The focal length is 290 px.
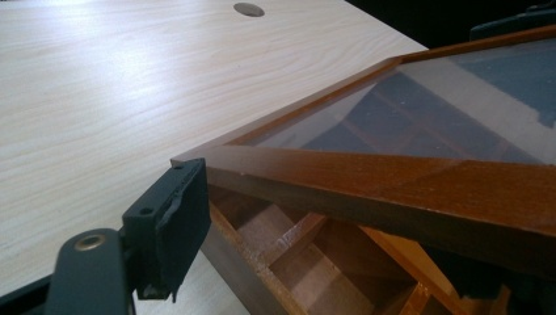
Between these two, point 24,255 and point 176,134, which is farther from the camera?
point 176,134

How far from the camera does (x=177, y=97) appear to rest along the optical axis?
0.906ft

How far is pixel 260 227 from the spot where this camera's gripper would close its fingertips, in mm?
101

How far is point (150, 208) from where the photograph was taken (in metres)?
0.070

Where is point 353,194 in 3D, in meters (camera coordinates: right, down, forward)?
(0.019, 0.010, 0.073)

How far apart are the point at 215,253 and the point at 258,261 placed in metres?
0.040

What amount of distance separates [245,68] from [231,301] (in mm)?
254

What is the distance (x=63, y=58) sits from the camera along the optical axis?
277 mm

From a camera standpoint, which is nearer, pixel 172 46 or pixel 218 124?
pixel 218 124

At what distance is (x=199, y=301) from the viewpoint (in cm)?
16.5

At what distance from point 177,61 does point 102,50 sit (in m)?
0.076

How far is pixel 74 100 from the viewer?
24.5 cm

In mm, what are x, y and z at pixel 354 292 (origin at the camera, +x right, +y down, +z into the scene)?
(50, 88, 186)

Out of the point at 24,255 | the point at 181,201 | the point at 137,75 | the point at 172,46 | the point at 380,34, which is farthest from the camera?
the point at 380,34

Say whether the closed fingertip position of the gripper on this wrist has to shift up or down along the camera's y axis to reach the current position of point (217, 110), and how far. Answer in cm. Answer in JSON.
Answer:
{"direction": "up", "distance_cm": 5.3}

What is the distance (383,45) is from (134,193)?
451 millimetres

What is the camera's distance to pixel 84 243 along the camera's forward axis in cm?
6.3

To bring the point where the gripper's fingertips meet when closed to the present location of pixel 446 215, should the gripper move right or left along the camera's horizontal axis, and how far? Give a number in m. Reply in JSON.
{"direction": "right", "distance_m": 0.024}

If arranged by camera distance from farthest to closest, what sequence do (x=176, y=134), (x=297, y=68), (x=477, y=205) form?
1. (x=297, y=68)
2. (x=176, y=134)
3. (x=477, y=205)

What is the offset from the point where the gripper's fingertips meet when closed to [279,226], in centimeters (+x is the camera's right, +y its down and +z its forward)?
(-0.8, 4.2, 9.3)

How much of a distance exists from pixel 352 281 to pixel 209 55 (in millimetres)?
284

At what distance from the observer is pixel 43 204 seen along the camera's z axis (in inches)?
7.14

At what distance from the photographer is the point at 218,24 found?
39.5 centimetres

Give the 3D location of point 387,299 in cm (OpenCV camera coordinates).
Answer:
(7.1, 9.2, 18.3)

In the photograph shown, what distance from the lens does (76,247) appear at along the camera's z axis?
62 mm

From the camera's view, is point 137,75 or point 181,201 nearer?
point 181,201

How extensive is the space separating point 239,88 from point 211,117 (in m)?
0.057
